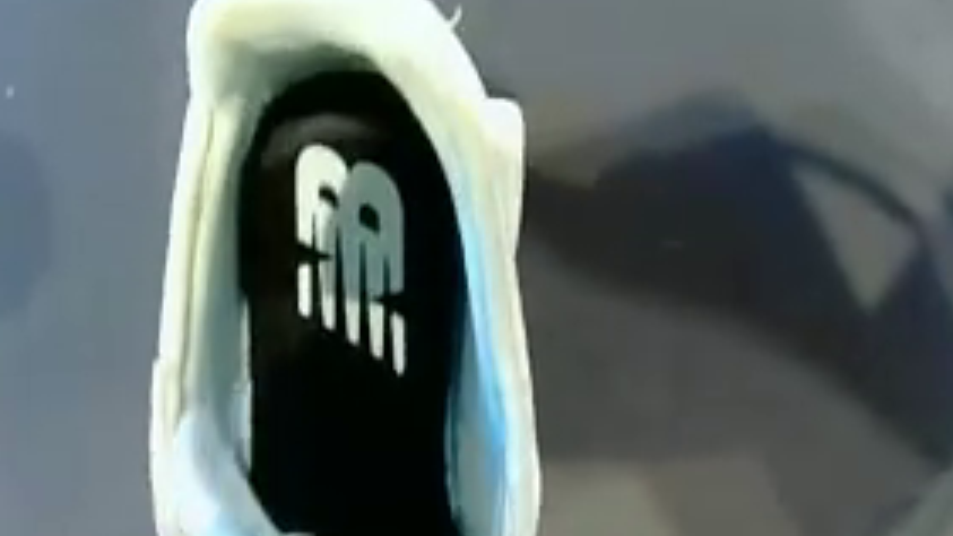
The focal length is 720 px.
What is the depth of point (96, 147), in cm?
23.1
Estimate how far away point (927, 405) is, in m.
0.218
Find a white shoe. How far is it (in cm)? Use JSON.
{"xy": [340, 408], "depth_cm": 19.5}
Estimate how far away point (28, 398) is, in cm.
24.3
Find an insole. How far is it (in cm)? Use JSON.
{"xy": [347, 215], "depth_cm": 18.7}
